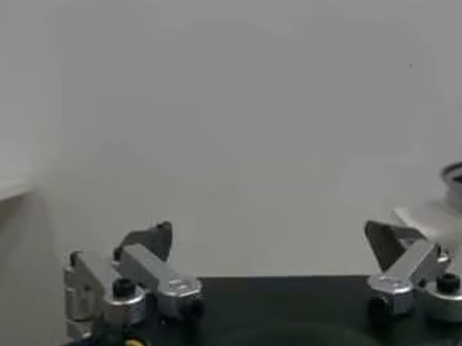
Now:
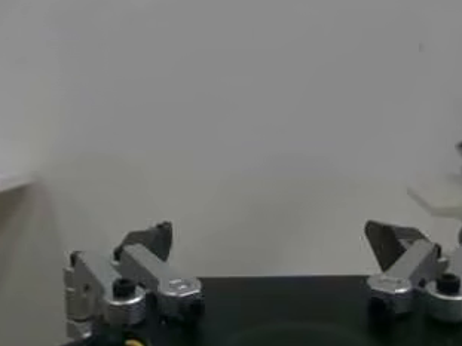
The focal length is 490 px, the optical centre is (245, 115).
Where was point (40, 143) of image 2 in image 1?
[38, 151]
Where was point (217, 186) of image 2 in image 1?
[212, 195]
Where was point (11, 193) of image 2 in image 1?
[10, 201]
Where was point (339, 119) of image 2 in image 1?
[332, 132]
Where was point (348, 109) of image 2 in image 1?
[341, 122]
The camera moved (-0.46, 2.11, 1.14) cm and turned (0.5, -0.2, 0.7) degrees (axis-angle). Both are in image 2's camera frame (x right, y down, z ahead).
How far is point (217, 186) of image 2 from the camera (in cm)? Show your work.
Match in image 1: (212, 195)
Lens distortion: small
Corrected for the turn = (212, 195) rotated by (-0.5, 0.2, -0.7) degrees = (215, 200)
Shift in y = 200 − 186 = 14 px
Pixels from centre = 200 − 115 = 85 px
Depth = (focal length × move down − pixels from centre × move ahead) ÷ shift = (490 × 2.11 − 85 × 1.14) ÷ 14 = (1033.9 − 96.9) ÷ 14 = 937 ÷ 14 = 66.9 cm
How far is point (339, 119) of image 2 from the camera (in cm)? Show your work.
Match in image 1: (332, 132)
Lens distortion: small
Corrected for the turn = (332, 132) rotated by (-0.5, 0.2, -0.7) degrees = (334, 135)
Shift in y = 135 − 119 = 16 px
Pixels from centre = 135 − 115 = 20 px
Depth = (focal length × move down − pixels from centre × move ahead) ÷ shift = (490 × 2.11 − 20 × 1.14) ÷ 16 = (1033.9 − 22.8) ÷ 16 = 1011.1 ÷ 16 = 63.2 cm
